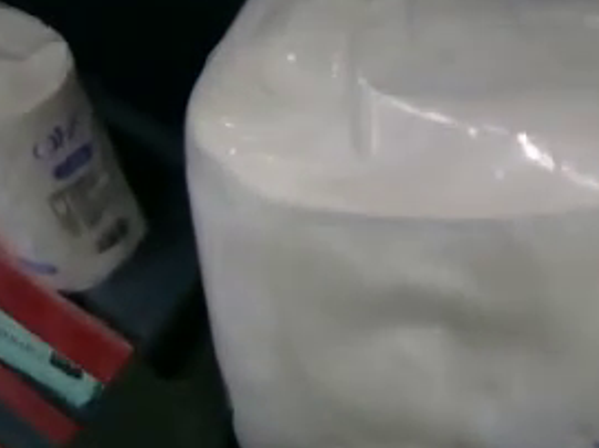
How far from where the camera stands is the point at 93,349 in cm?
48.0

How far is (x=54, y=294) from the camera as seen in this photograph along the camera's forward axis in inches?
19.52

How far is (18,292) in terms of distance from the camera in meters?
0.511

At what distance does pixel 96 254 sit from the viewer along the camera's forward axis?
1.568 ft
